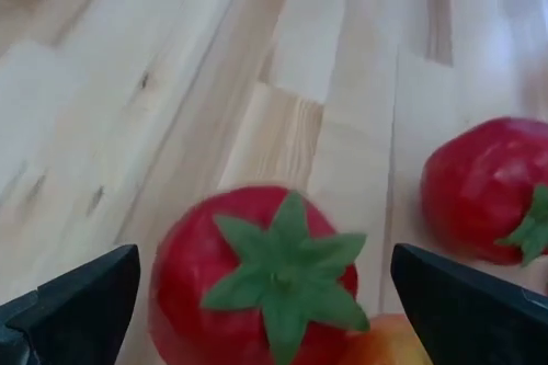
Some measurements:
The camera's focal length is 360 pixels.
> distance gripper fingertips→the red tomato at pixel (257, 291)?
19 mm
